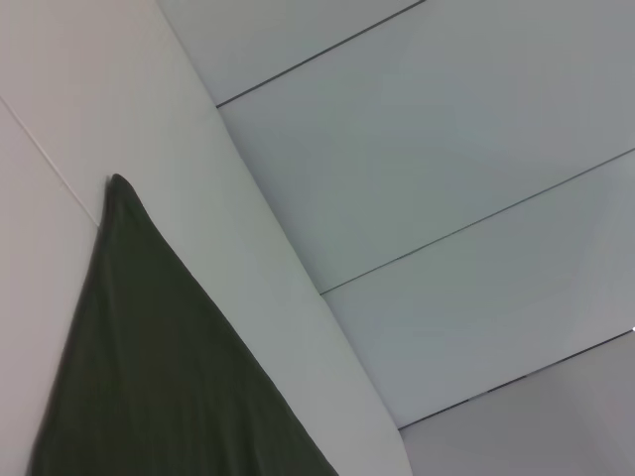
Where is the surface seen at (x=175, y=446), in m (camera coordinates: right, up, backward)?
(-0.073, -0.111, -0.329)

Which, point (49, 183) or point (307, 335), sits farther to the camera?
point (307, 335)

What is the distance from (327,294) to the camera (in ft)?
3.635

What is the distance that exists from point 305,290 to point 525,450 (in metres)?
0.499

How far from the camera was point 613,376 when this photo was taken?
111.7 centimetres

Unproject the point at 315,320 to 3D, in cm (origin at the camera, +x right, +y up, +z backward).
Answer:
(0.7, -12.1, -92.6)

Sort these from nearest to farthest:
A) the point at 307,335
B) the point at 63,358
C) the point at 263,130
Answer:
the point at 63,358
the point at 307,335
the point at 263,130

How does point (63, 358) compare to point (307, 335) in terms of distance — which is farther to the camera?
point (307, 335)

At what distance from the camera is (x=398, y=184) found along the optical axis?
40.80 inches

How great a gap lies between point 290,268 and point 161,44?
374 millimetres

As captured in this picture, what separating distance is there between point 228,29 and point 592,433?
904 millimetres

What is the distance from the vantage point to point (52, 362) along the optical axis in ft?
0.883

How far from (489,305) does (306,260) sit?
0.359 metres

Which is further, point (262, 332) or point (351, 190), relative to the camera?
point (351, 190)

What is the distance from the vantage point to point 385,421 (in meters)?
1.140

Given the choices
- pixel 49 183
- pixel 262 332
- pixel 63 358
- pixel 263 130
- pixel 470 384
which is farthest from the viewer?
pixel 470 384

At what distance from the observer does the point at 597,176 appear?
41.25 inches

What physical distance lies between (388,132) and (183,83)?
13.79 inches

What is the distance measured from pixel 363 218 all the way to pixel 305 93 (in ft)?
0.782

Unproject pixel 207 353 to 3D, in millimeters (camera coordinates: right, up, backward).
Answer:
(-74, -81, -438)

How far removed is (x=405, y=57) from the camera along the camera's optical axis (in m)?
0.954

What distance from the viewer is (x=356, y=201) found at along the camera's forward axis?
1.045 meters

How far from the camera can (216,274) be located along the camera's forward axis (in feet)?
1.832
